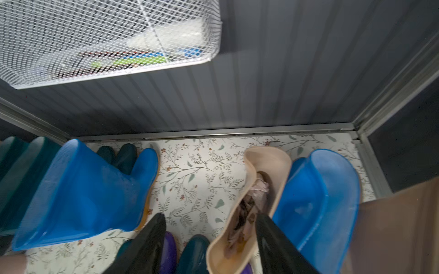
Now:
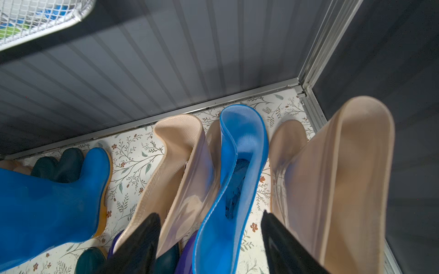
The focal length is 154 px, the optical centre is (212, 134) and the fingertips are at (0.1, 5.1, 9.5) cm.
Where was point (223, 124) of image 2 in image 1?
[314, 165]
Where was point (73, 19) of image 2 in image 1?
[206, 59]
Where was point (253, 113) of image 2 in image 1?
[343, 161]
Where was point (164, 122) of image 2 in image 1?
[253, 150]
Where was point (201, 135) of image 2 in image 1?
[289, 169]
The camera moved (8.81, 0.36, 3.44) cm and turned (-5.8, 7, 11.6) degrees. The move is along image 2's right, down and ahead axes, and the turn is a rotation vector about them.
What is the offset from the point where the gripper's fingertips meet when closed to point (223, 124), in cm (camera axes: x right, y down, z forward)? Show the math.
In image 1: (314, 165)
Lens distortion: small
Corrected for the turn = (314, 165) rotated by (5.8, -7, -11.6) degrees = (290, 130)
Disparity in x = 290 - 223 = 67 px
Pixels from centre = 290 - 212 = 78 px
Depth = (focal length × move right - pixels from centre × move ahead) / disparity = (154 × 8.81 - 78 × 3.44) / 67 = (1356.74 - 268.32) / 67 = 1088.42 / 67 = 16.2 cm
Right of the camera = (x - centre x) × depth / focal length = (223 - 212) × 16.2 / 154 = 1.2 cm
Down from the camera = (y - centre y) × depth / focal length = (124 - 134) × 16.2 / 154 = -1.1 cm
From the fingertips = (right, down, depth) - fingertips = (1.2, -1.1, 16.2) - (0.1, 5.1, 9.5) = (1.1, -6.2, 6.7) cm
Is that point where the fingertips would close? no
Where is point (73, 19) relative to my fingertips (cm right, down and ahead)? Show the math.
In image 1: (206, 59)
Lens distortion: small
Corrected for the turn = (206, 59) rotated by (5.8, -7, -11.6) degrees = (168, 42)
Disparity in x = 168 - 73 = 95 px
Pixels from centre = 168 - 212 = -44 px
Depth = (focal length × move right - pixels from centre × move ahead) / disparity = (154 × 8.81 - (-44) × 3.44) / 95 = (1356.74 - (-151.36)) / 95 = 1508.1 / 95 = 15.9 cm
Right of the camera ≈ -14.4 cm
Down from the camera ≈ -11.2 cm
From the fingertips = (right, down, depth) - fingertips = (-14.4, -11.2, 15.9) - (0.1, 5.1, 9.5) = (-14.5, -16.3, 6.4) cm
Is that point where the fingertips would close? no
